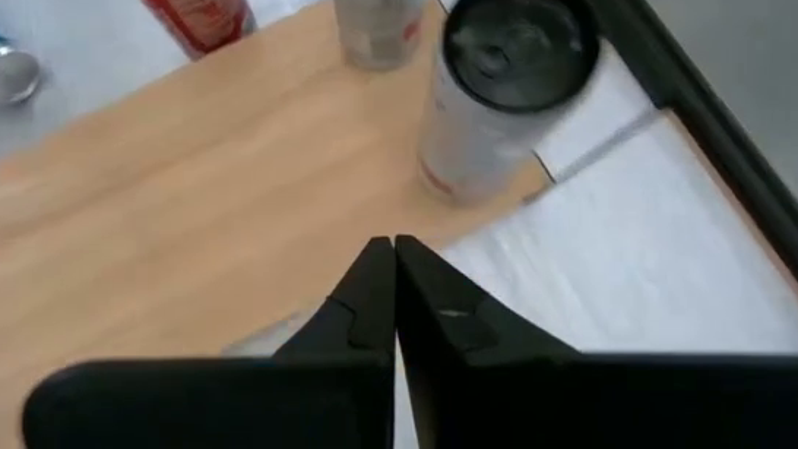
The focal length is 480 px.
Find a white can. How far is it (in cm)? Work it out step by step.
Location: (519, 40)
Edge pixels: (436, 58), (560, 117)
Size in the image = √((560 − 436)² + (117 − 58)²) = 137 px
Actual size ≈ 4.8 cm
Depth = focal length × actual size ÷ size in the image = 480 × 4.8 ÷ 137 = 16.8 cm
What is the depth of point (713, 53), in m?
0.352
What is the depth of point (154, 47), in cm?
40.6
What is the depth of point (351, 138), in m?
0.325
